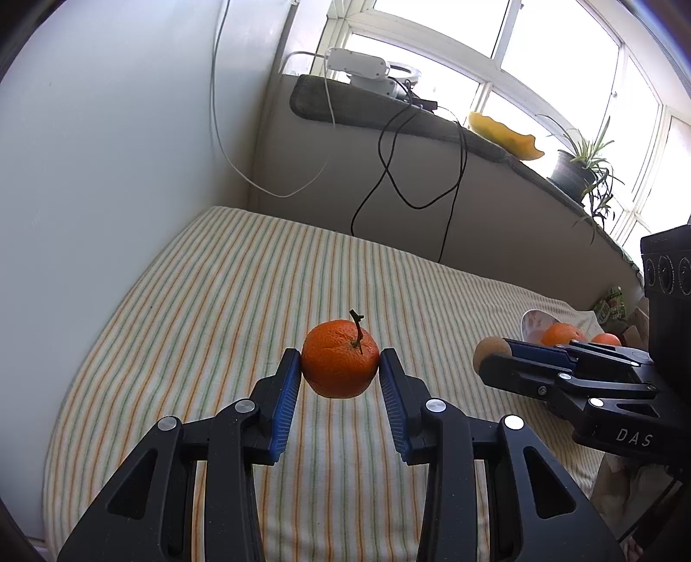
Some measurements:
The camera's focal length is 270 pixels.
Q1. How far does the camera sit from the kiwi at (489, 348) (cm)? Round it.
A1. 14 centimeters.

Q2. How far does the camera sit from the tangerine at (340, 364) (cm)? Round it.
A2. 11 centimeters.

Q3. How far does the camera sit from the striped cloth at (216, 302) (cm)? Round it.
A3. 20 centimeters.

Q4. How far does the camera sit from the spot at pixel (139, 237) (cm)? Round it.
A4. 18 centimeters.

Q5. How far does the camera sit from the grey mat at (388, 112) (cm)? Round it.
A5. 38 centimeters.

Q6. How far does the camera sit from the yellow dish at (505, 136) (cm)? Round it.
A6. 40 centimeters.

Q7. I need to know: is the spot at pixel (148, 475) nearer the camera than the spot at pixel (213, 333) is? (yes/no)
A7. Yes.

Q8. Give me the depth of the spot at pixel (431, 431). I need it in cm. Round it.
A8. 7 centimeters.

